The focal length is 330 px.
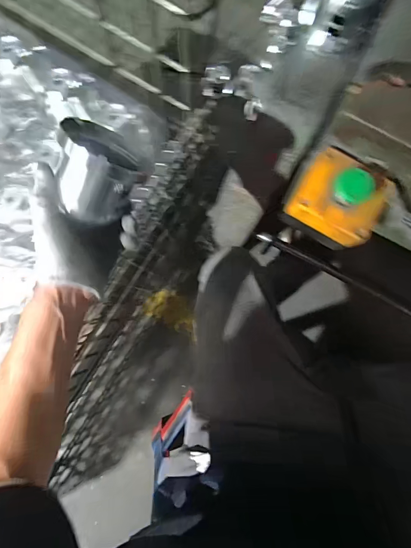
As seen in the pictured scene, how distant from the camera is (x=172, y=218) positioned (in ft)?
2.51

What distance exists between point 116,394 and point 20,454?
76.3 cm

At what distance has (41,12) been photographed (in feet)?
3.45

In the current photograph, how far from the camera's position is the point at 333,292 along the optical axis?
3.284 feet

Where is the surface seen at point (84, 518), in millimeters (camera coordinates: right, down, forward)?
(-357, 718, 977)

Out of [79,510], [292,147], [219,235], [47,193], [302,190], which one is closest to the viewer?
[47,193]

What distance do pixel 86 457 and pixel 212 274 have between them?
2.586ft

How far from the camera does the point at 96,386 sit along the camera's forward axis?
3.324ft

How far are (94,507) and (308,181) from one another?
3.620 ft

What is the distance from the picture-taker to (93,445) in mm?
1012

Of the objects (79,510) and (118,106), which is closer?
(118,106)

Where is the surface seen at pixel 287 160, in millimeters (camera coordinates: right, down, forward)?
(128, -178, 520)

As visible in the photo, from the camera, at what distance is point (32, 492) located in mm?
275

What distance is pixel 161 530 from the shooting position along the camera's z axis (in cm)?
36.3

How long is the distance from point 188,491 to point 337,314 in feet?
3.25

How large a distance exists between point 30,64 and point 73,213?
44.2 cm

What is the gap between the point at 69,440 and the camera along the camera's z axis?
3.282 ft

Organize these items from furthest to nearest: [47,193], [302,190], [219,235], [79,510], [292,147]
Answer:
[79,510] → [219,235] → [292,147] → [302,190] → [47,193]

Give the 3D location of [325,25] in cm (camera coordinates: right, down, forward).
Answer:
(16.1, -33.4, 44.7)

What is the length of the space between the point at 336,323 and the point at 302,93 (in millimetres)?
968

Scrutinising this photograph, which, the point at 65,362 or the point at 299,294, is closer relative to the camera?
the point at 65,362

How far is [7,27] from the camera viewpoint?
58.7 centimetres

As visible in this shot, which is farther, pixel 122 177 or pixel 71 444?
pixel 71 444
